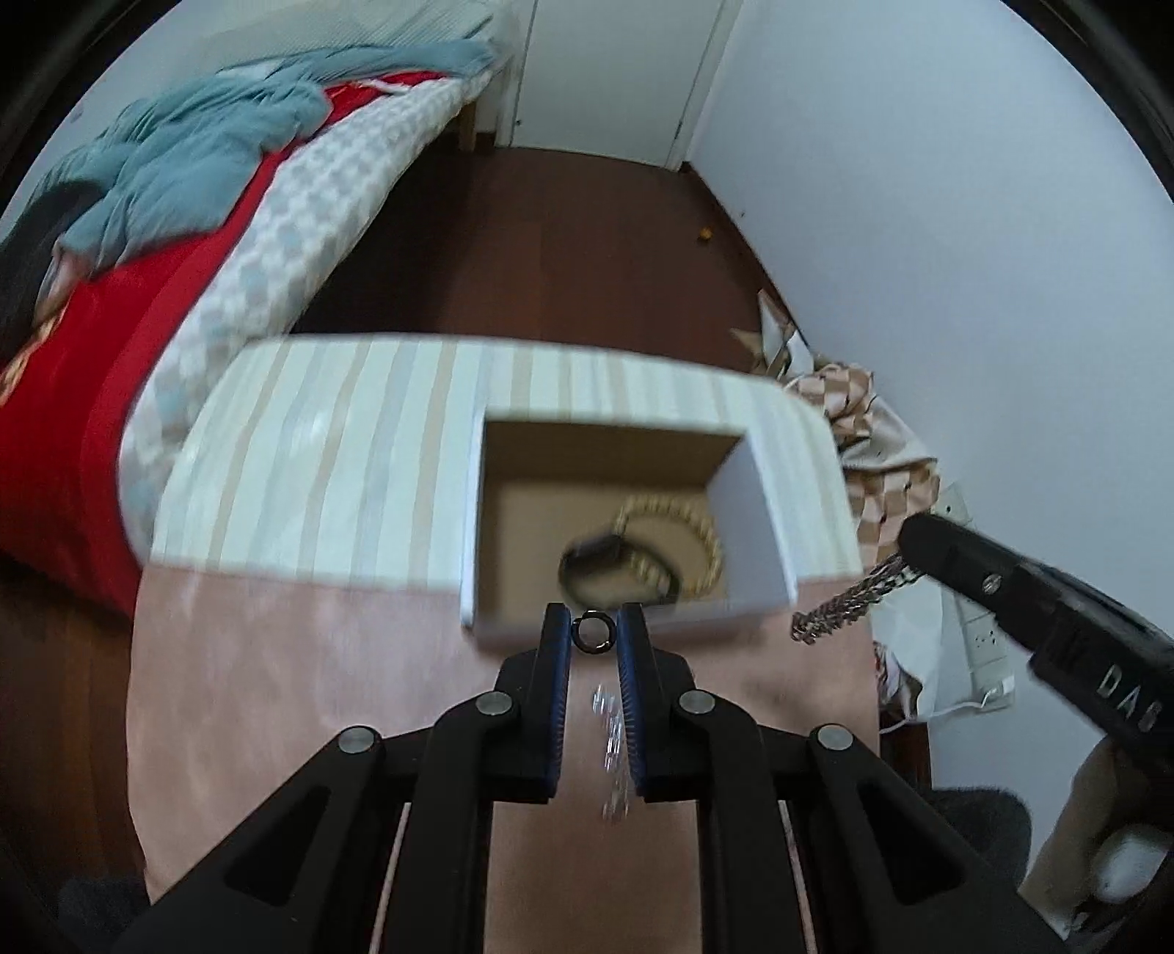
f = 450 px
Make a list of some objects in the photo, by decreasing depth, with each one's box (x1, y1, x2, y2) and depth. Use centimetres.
- checkered fabric bag: [788, 363, 941, 570], 69.6 cm
- beige beaded bracelet: [613, 495, 723, 599], 32.3 cm
- white cardboard box: [460, 412, 798, 649], 31.4 cm

